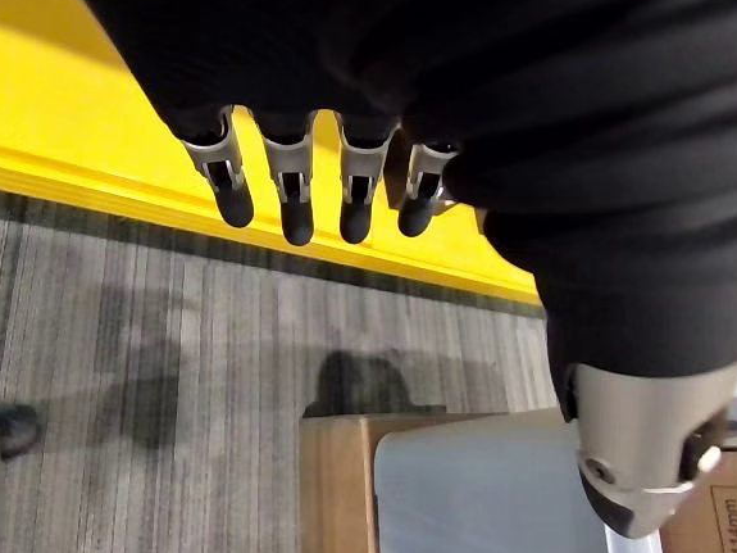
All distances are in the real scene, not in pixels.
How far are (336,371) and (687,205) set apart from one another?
2.131ft

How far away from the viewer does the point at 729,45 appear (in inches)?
1.61

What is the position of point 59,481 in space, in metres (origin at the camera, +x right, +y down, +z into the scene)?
(-0.362, 0.240, 0.447)

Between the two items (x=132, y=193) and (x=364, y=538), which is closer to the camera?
(x=132, y=193)

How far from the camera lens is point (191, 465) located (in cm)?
52.0

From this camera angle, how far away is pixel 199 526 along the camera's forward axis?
505 mm

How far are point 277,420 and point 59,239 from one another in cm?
38.4

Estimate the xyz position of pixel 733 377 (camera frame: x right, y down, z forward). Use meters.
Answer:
(0.061, 0.017, 0.062)

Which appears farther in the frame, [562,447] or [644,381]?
[562,447]

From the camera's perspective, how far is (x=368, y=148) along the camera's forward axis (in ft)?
0.432

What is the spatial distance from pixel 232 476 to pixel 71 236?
0.391m

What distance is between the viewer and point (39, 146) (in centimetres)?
34.0

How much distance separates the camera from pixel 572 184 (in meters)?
0.051

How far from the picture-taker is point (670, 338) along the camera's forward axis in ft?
0.195

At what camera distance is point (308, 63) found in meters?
0.069

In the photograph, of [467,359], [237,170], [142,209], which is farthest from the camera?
[467,359]

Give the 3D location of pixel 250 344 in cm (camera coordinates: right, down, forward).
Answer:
(-18.5, 10.7, 60.4)

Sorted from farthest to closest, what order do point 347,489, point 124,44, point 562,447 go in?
1. point 347,489
2. point 562,447
3. point 124,44

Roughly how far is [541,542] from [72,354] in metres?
0.559

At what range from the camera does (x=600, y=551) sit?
27.4cm

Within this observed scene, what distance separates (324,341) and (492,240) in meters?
0.619

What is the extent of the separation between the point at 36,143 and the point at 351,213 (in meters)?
0.332

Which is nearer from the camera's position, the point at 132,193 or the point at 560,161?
the point at 560,161
